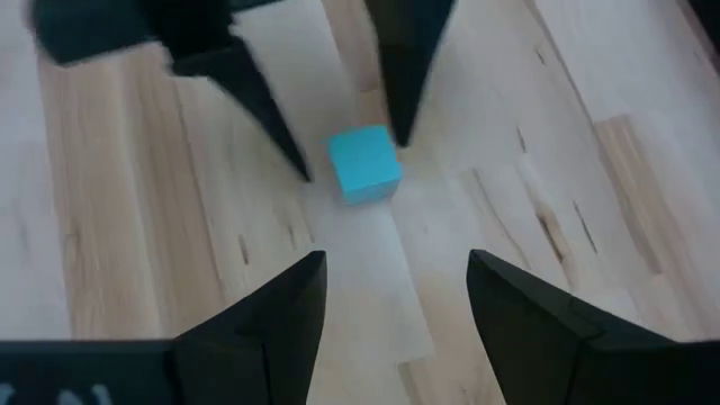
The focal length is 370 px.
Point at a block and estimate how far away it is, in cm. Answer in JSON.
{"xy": [363, 163], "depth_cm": 17.6}
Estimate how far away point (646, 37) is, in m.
0.231
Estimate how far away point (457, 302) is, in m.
0.190
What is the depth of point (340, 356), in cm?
18.3
